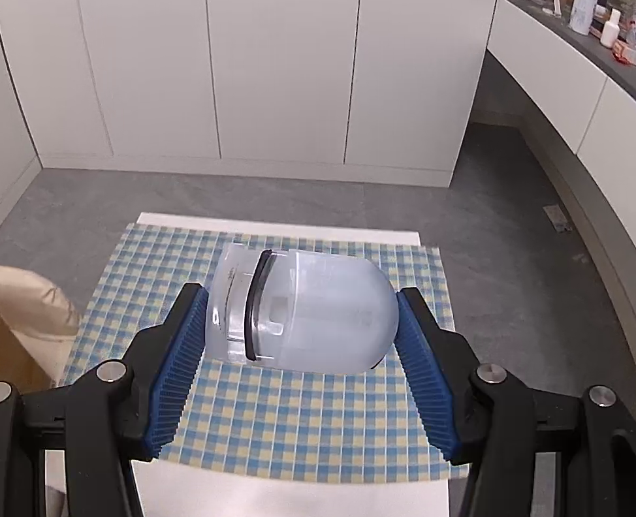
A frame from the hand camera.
camera range to the translucent container at pixel (302,311)	0.110 m
camera depth of the checked cloth at pixel (296,425)	0.505 m
the spot at (470,300) range from camera	1.198 m
